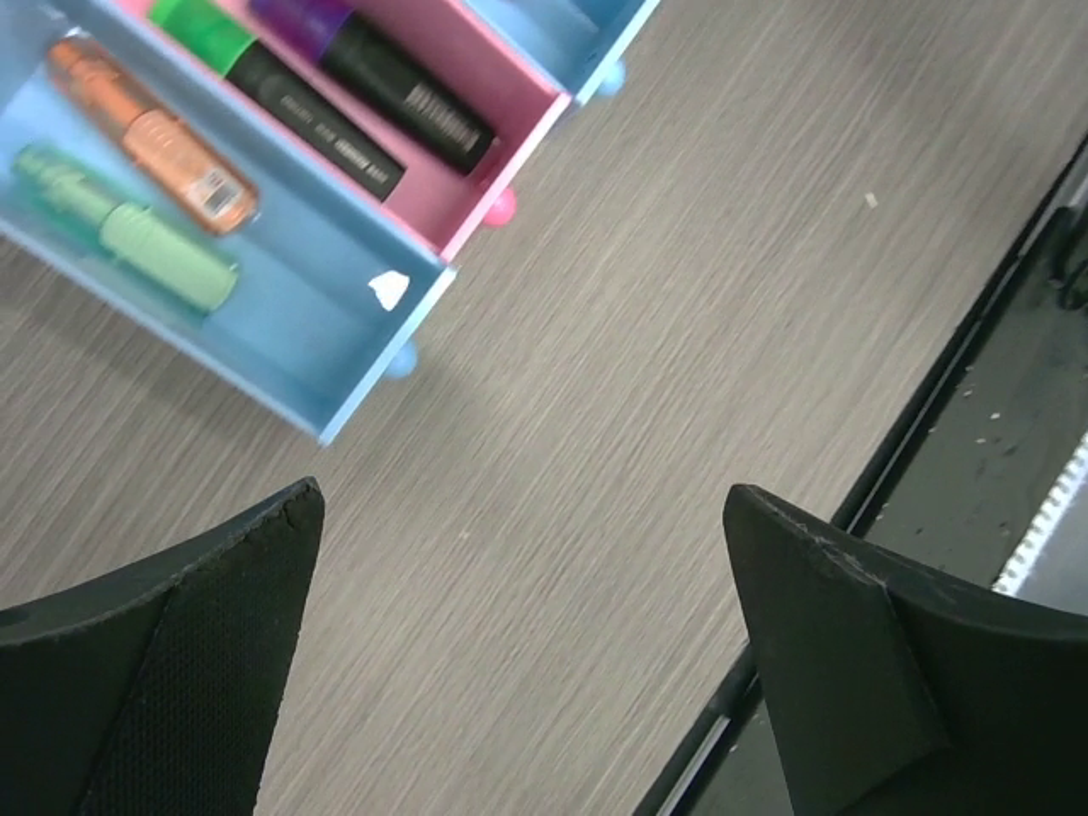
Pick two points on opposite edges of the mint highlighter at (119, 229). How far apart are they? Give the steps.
True span ≈ 2.3 cm
Opposite edges: (105, 252), (137, 202)
Span in the image = √((137 − 105)² + (252 − 202)²) = 59 px
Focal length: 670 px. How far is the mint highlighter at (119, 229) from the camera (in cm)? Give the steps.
Depth = focal length × true span ÷ span in the image = 670 × 2.3 ÷ 59 = 26.1 cm
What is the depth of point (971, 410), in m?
0.405
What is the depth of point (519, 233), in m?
0.313
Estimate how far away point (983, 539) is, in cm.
41.6
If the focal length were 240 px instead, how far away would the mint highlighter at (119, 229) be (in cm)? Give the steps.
Depth = focal length × true span ÷ span in the image = 240 × 2.3 ÷ 59 = 9.4 cm
